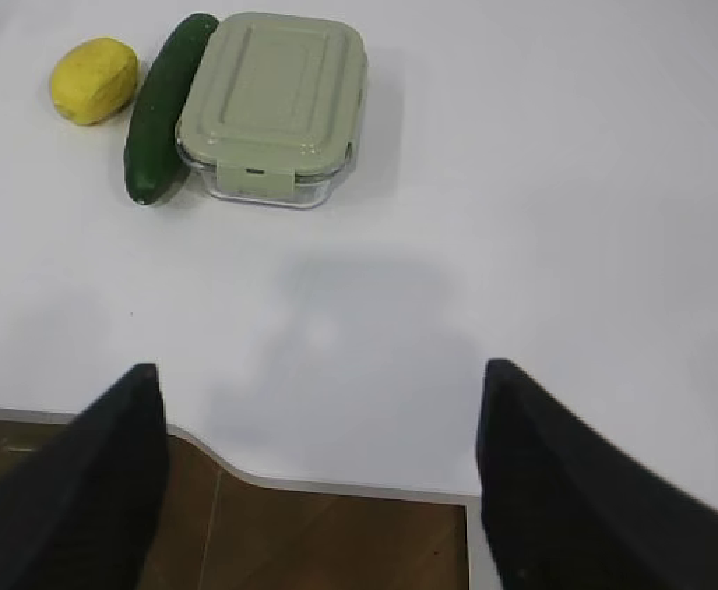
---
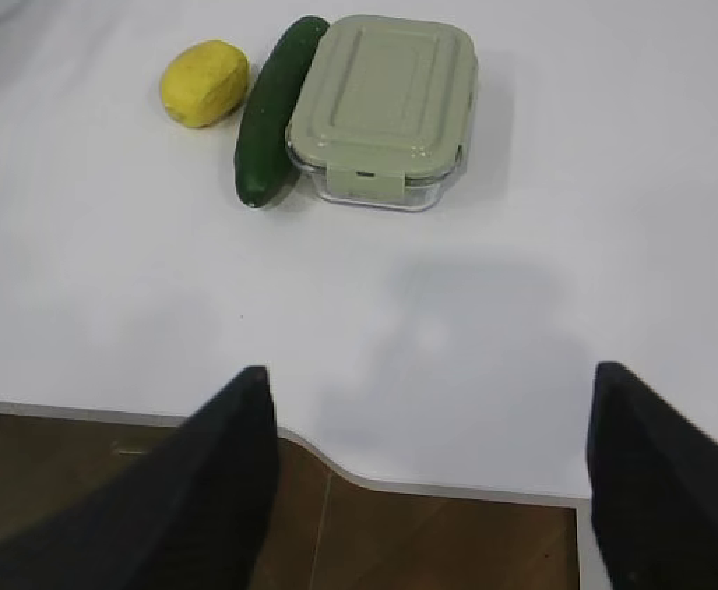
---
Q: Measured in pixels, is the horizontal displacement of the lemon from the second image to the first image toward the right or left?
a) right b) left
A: b) left
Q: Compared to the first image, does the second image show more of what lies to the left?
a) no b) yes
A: b) yes
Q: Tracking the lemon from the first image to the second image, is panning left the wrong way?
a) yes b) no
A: a) yes
